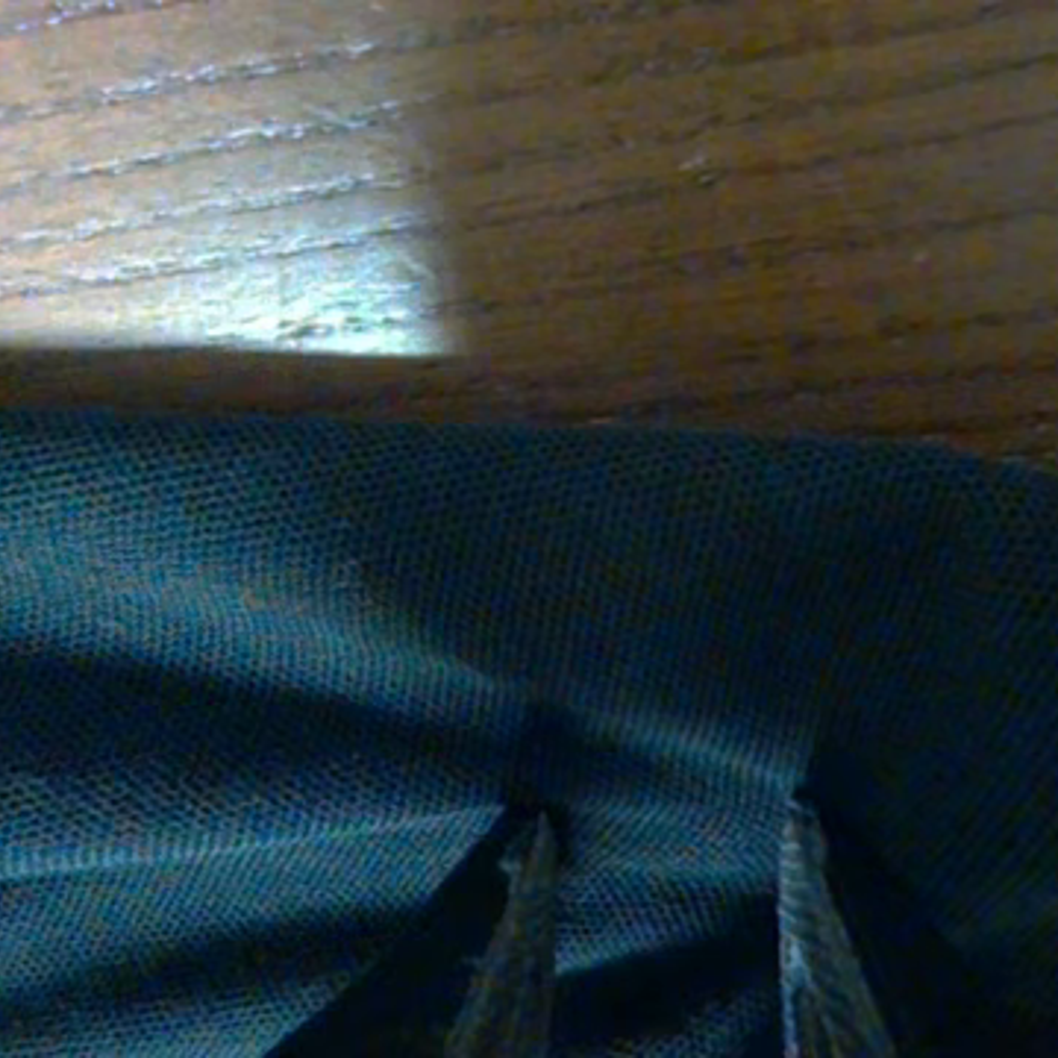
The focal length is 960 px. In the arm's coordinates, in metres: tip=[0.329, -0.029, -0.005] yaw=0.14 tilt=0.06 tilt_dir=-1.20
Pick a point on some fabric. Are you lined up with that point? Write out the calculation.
Fabric: pixel (180, 662)
Going straight down, the gripper lands at: (668, 874)
Offset right in the picture ≈ -0.044 m
Offset up in the picture ≈ 0.024 m
Picture right, in the arm's axes = (cos(yaw), sin(yaw)) = (cos(0.14), sin(0.14)) = (0.990, 0.140)
Picture up, in the arm's axes = (-sin(yaw), cos(yaw)) = (-0.140, 0.990)
Move = offset right × picture right + offset up × picture up = -0.044 × (0.990, 0.140) + 0.024 × (-0.140, 0.990) = (-0.047, 0.018) m
Target = tip + move = (0.329, -0.029) + (-0.047, 0.018) = (0.282, -0.011) m
Distance to move = √((-0.047)² + 0.018²) = 0.050 m
Lined up (within 0.02 m)? 0.050 ≥ 0.02, so no
